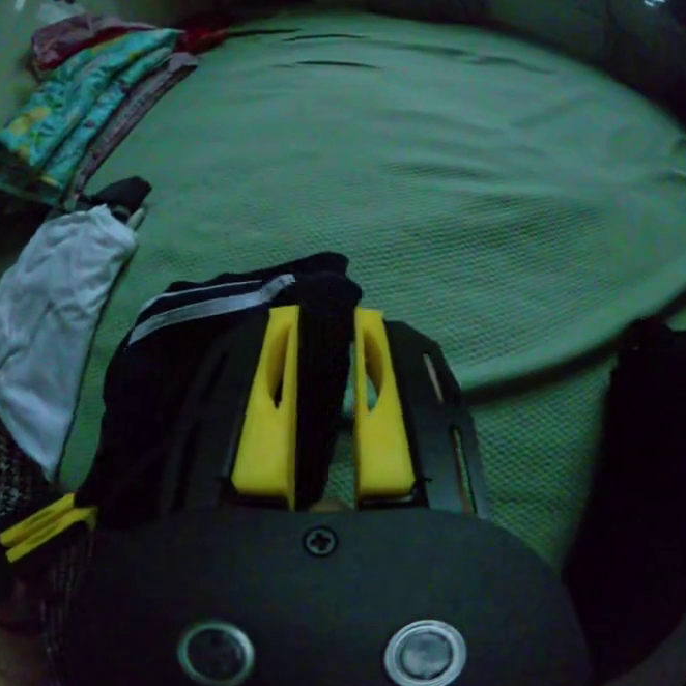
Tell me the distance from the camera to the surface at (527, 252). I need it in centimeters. ~29.8 cm
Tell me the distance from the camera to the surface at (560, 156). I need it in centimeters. ~34.2 cm
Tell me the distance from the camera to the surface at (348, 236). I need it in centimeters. ~31.5 cm
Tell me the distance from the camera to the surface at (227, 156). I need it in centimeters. ~37.7 cm
